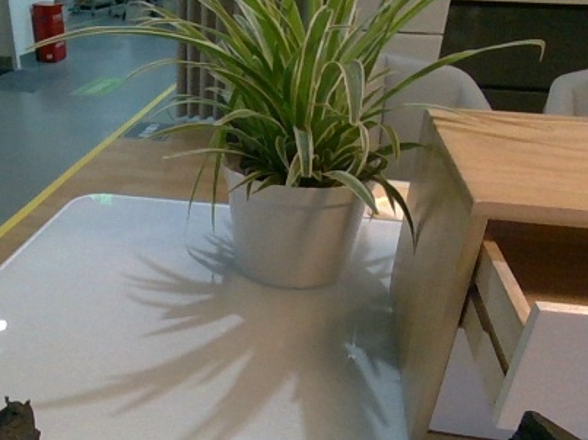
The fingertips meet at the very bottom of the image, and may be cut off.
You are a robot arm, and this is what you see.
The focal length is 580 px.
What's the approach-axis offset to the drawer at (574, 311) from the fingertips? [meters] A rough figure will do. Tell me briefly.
The drawer at (574, 311): 0.15 m.

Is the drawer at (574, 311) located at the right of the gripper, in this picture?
yes

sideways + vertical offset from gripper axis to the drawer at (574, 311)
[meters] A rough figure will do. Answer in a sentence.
Move 0.16 m right and 0.07 m down.

